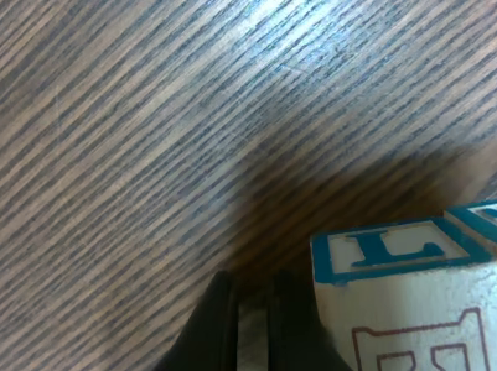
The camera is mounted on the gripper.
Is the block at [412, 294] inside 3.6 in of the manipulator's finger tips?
yes
